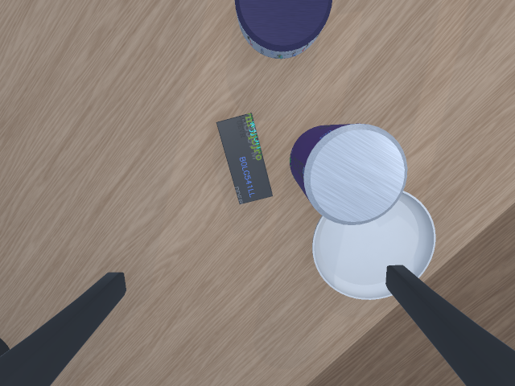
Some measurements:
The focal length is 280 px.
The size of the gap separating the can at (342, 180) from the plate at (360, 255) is 4 millimetres.
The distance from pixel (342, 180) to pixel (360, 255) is 162 millimetres.
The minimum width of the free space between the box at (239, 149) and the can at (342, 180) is 25 millimetres.
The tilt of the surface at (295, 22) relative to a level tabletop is 0 deg.
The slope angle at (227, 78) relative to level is 0 deg.
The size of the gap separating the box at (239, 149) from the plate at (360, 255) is 58 millimetres.
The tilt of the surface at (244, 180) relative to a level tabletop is 0 deg.
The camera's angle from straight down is 13 deg.
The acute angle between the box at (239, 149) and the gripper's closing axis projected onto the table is 77 deg.
